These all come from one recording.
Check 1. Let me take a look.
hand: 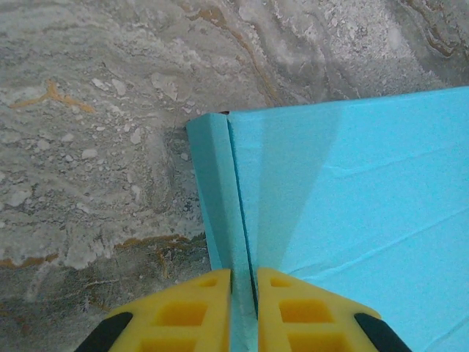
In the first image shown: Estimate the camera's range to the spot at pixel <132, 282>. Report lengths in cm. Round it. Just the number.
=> 10
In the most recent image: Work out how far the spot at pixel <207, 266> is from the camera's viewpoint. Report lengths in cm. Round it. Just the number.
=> 11
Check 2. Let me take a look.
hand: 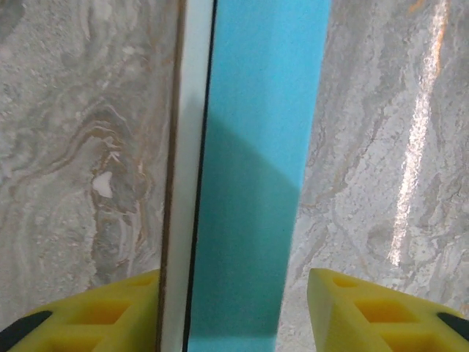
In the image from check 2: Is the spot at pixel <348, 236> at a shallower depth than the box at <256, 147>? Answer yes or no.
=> No.
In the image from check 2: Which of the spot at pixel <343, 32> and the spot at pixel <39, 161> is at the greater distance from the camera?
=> spot at pixel <39, 161>
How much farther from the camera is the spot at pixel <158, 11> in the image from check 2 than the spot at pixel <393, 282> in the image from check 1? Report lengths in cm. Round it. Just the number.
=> 7
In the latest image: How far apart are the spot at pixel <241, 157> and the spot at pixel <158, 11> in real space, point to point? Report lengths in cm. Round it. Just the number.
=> 17
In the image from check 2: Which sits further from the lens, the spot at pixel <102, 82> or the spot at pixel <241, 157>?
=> spot at pixel <102, 82>
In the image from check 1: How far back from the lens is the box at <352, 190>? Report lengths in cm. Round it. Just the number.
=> 11
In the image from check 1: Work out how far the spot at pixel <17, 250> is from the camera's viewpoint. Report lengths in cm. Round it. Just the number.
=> 8
